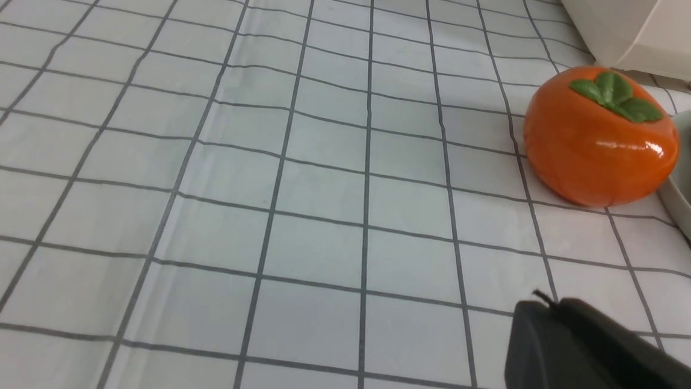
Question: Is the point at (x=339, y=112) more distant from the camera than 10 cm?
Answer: Yes

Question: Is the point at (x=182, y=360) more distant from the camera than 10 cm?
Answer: Yes

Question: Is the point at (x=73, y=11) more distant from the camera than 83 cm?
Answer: No

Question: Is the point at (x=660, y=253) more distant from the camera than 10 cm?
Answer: Yes

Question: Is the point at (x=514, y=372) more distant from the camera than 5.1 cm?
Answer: Yes

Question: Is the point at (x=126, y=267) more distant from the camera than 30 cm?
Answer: No

